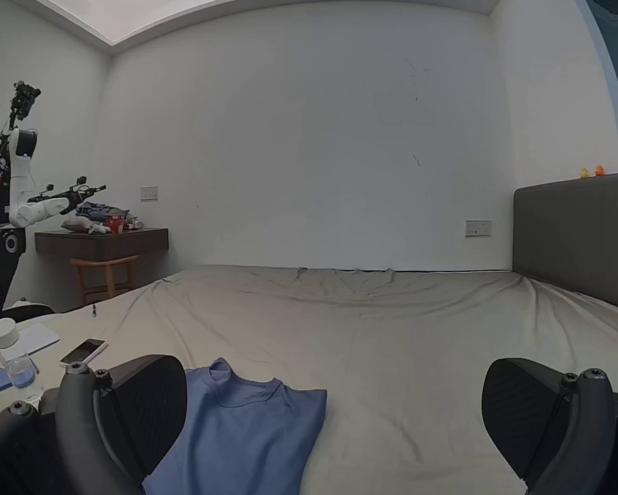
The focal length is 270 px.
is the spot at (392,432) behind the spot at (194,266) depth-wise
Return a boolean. false
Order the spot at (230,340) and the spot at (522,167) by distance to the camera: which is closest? the spot at (230,340)
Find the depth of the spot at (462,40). approximately 1.20 metres
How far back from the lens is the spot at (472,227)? approximately 1.37 metres
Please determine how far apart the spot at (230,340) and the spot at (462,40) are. approximately 2.09 metres
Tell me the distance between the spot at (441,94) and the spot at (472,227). approximately 0.84 metres
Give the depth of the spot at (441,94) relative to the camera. approximately 1.30 metres
